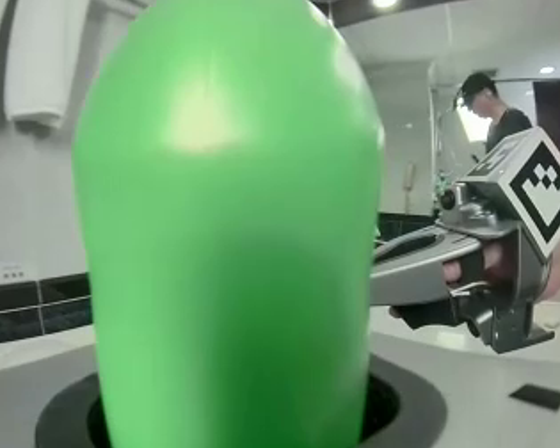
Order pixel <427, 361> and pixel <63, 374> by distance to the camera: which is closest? Pixel <63, 374>
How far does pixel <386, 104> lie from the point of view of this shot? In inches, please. 90.3 inches
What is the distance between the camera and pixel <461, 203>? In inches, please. 7.9 inches
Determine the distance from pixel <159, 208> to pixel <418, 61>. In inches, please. 106.0 inches
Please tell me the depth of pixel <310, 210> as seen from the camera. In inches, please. 1.9 inches
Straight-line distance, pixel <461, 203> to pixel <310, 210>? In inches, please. 8.2 inches
